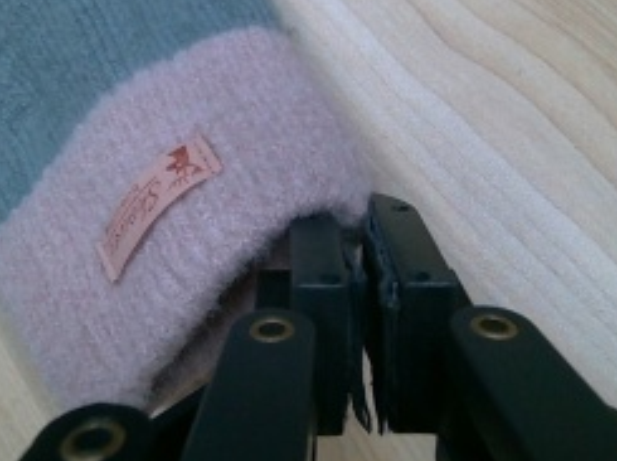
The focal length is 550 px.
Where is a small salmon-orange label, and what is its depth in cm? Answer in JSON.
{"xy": [182, 170], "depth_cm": 12.6}
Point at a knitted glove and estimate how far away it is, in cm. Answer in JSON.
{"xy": [81, 46], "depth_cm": 15.7}
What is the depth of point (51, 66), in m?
0.16
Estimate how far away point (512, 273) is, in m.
0.15
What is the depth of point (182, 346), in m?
0.10
